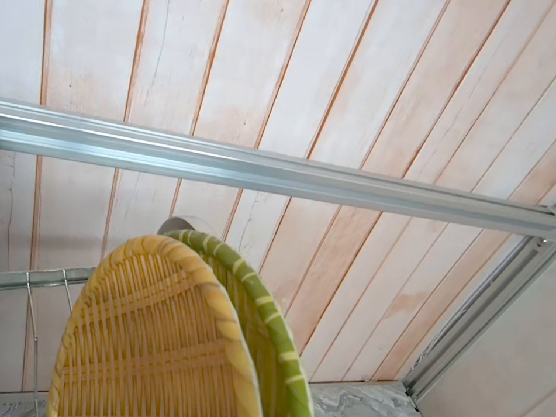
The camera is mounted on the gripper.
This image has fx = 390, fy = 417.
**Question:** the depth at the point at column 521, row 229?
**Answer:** approx. 60.9 cm

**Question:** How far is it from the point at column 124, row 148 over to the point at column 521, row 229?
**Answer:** approx. 54.7 cm

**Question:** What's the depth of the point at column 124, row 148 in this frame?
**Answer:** approx. 34.0 cm

